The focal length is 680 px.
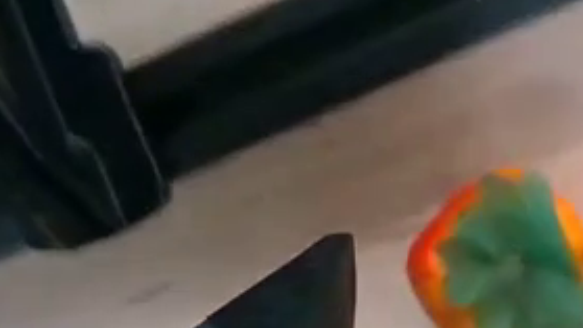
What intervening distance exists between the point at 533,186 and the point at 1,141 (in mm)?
88

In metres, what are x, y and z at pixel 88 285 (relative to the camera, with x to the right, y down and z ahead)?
(-0.041, 0.025, 0.154)

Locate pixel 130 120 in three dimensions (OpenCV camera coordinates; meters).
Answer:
(-0.026, -0.007, 0.120)

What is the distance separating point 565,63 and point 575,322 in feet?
0.167

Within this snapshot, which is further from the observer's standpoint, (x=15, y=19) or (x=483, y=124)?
(x=483, y=124)

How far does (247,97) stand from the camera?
4.86 inches

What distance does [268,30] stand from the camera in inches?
4.68

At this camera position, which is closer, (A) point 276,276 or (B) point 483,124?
(A) point 276,276

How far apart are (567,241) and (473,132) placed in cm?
2.9

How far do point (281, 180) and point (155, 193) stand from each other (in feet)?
0.093

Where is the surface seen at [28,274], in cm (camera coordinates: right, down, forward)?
(-5.4, 2.3, 15.6)

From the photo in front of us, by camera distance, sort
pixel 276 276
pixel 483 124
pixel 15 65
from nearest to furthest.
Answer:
pixel 276 276
pixel 15 65
pixel 483 124

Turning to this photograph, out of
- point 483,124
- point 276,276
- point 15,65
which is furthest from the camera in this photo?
point 483,124

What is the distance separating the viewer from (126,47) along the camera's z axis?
0.145 metres

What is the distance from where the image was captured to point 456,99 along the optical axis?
134mm

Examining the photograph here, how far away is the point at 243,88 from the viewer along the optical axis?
0.123 meters

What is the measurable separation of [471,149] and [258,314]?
7.1cm

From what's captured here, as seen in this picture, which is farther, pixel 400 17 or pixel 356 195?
pixel 356 195

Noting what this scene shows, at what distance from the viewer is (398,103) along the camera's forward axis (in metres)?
0.136

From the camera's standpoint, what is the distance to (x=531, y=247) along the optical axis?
0.118m

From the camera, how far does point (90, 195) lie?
119 millimetres

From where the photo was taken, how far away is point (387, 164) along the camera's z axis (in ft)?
0.453
